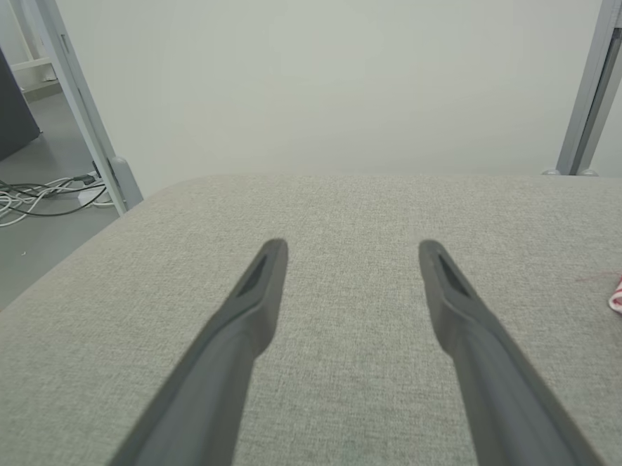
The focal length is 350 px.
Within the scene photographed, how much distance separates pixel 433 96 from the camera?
1.963 feet

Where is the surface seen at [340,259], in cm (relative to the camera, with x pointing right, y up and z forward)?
(2.3, -2.0, 26.3)

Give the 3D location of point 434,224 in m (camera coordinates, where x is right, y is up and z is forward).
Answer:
(0.107, 0.008, 0.285)

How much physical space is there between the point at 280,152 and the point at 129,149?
0.385 meters

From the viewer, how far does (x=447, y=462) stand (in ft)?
0.464

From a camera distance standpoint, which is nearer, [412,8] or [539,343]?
[539,343]

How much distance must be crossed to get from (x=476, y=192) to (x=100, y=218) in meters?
1.175

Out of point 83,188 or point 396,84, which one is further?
point 83,188

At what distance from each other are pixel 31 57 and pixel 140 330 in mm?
3598

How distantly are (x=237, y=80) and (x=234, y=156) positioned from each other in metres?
0.168

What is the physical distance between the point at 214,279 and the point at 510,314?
0.205m

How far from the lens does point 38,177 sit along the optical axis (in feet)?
4.972

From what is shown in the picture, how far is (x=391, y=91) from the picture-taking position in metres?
0.618

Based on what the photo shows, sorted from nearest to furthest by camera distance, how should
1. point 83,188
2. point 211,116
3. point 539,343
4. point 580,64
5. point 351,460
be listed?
point 351,460 < point 539,343 < point 580,64 < point 211,116 < point 83,188

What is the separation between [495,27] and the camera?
0.508 meters

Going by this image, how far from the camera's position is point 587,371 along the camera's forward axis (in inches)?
6.19

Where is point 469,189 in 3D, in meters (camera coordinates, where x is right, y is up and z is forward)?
(0.166, 0.046, 0.339)

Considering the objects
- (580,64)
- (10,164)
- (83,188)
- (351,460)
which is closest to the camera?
(351,460)

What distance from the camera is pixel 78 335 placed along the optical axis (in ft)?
0.812

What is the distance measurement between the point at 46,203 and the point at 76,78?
2.239ft

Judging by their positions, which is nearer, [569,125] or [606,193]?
[606,193]

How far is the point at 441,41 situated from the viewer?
1.787 feet

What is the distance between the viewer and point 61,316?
0.886ft
